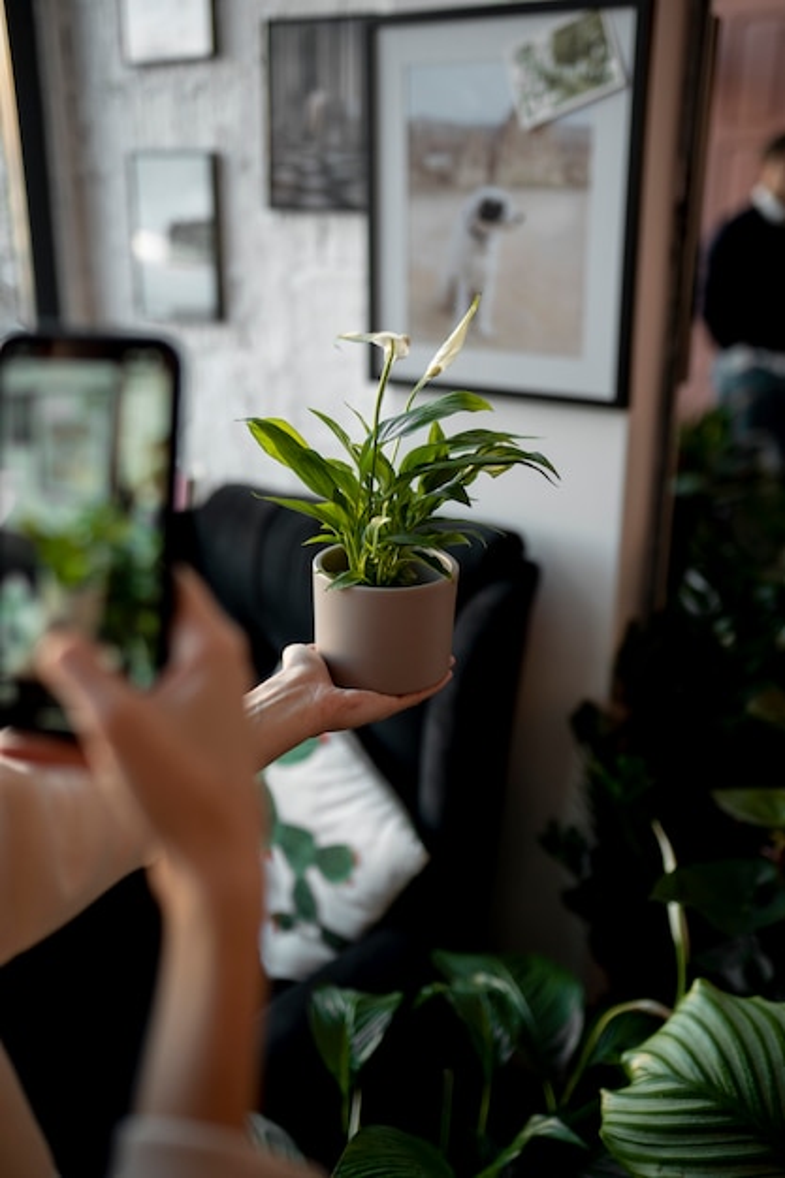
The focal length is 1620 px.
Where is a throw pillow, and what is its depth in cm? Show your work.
Pixel: (330, 853)
Opposite edges: (307, 975), (351, 732)
Size in the image = sqrt((351 - 307)**2 + (975 - 732)**2) = 247 px
Actual size ~ 35.3 cm
Distance = focal length * actual size / size in the image = 1620 * 35.3 / 247 = 231.5 cm
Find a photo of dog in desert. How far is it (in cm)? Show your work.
Pixel: (494, 217)
Opposite edges: (464, 70), (528, 349)
Size in the image = sqrt((528 - 464)**2 + (349 - 70)**2) = 286 px
Actual size ~ 40.1 cm
Distance = focal length * actual size / size in the image = 1620 * 40.1 / 286 = 227.1 cm
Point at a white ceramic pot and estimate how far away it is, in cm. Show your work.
Pixel: (384, 627)
Opposite edges: (315, 614), (450, 640)
Size in the image = sqrt((450 - 315)**2 + (640 - 614)**2) = 137 px
Actual size ~ 12.4 cm
Distance = focal length * actual size / size in the image = 1620 * 12.4 / 137 = 146.6 cm
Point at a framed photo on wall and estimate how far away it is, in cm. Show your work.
Pixel: (317, 113)
Opposite edges: (317, 19), (317, 211)
Size in the image = 211 - 19 = 192 px
Actual size ~ 30.3 cm
Distance = focal length * actual size / size in the image = 1620 * 30.3 / 192 = 255.7 cm
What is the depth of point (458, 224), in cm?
231.5
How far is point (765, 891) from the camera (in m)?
1.92
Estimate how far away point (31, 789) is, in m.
1.31
